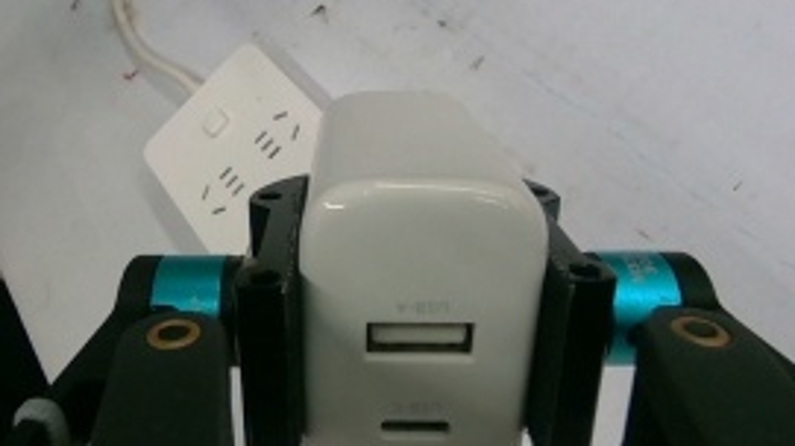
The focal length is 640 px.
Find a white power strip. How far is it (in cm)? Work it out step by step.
Pixel: (233, 142)
Endpoints: (183, 209), (295, 90)
Span in pixels = √((295 - 183)² + (209 - 90)²) = 163 px
Real span ≈ 8.3 cm
Distance = focal length · real span / span in pixels = 640 · 8.3 / 163 = 32.6 cm
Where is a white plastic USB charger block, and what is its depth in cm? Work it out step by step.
Pixel: (423, 227)
Endpoints: (306, 306), (535, 306)
Span in pixels = 535 - 306 = 229 px
Real span ≈ 2.9 cm
Distance = focal length · real span / span in pixels = 640 · 2.9 / 229 = 8.1 cm
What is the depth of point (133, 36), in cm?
42.0
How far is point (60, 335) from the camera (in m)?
0.367
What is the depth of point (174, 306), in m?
0.083
